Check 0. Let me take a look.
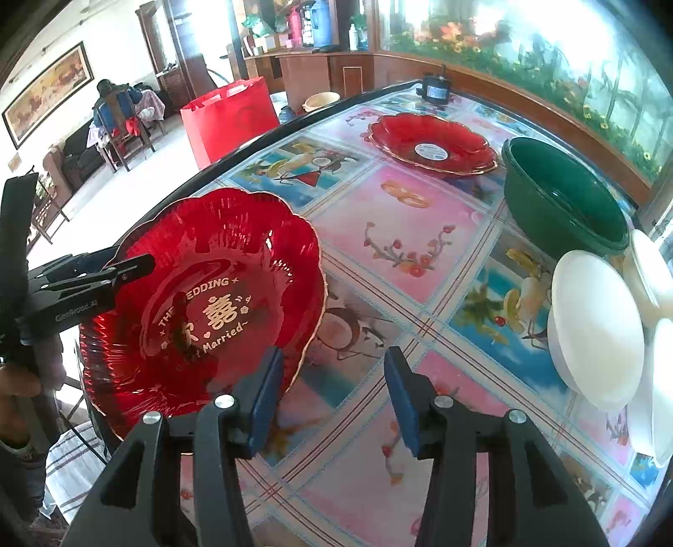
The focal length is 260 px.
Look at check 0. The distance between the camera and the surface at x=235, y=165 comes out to 0.30 metres.
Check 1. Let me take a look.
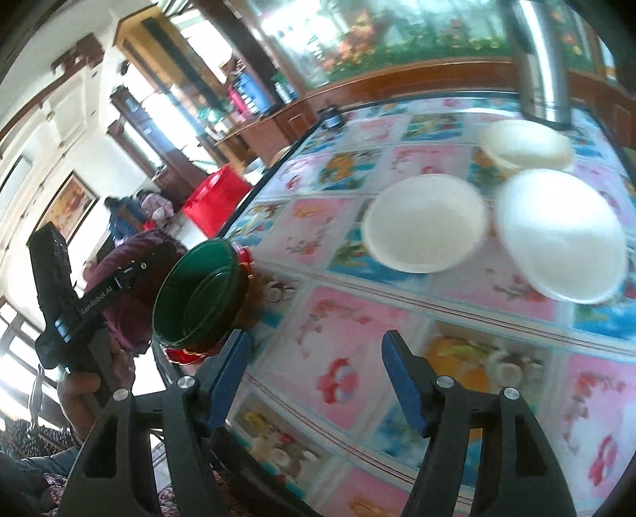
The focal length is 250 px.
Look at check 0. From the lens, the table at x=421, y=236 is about 0.21 metres away.
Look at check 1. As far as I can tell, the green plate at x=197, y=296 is 0.38 metres from the camera.
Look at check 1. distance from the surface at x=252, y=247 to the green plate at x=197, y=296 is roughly 0.13 metres
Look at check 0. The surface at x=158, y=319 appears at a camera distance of 0.18 metres.
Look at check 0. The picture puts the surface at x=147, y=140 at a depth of 2.05 metres.
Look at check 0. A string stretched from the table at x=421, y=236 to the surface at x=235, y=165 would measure 0.25 metres.
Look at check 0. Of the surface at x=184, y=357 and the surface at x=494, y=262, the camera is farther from the surface at x=494, y=262.
